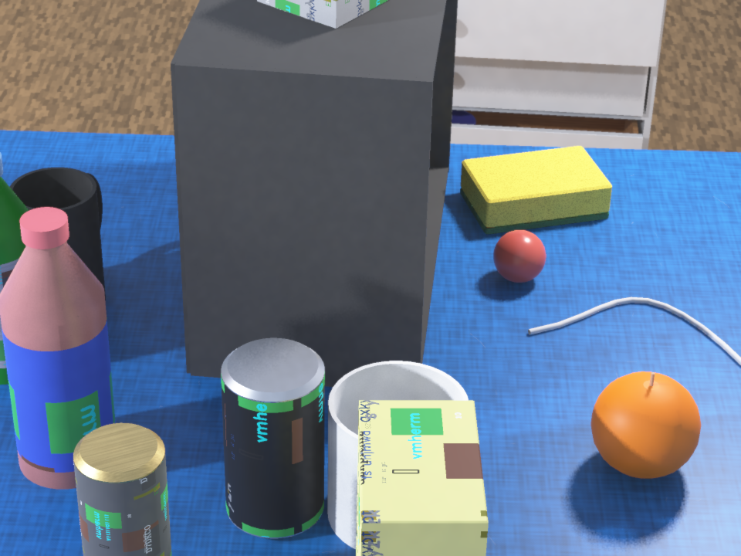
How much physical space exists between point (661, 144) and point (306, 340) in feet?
7.92

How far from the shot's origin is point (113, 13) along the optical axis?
4002 mm

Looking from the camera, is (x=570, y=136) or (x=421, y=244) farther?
(x=570, y=136)

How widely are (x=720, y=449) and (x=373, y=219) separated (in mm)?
298

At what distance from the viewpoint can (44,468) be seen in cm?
113.3

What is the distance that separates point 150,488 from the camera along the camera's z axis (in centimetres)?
96.5

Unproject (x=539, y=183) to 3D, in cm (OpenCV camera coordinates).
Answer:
(14.5, -8.1, 143.0)

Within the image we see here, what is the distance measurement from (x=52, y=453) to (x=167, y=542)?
156mm

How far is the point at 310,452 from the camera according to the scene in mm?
1073

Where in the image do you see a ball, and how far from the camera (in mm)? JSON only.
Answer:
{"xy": [519, 255], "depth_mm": 1335}

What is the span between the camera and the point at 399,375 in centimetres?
111.7

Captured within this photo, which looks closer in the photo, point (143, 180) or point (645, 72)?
point (143, 180)

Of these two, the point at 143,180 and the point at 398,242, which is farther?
the point at 143,180

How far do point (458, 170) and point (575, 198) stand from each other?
0.437 feet

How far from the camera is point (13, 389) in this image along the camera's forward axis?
111.1 centimetres

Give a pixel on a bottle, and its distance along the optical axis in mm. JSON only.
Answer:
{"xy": [54, 350], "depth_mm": 1077}

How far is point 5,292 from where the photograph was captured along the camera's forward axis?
1082mm

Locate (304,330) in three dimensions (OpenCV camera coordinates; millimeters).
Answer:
(-48, 38, 1216)

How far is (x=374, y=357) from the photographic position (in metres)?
1.22
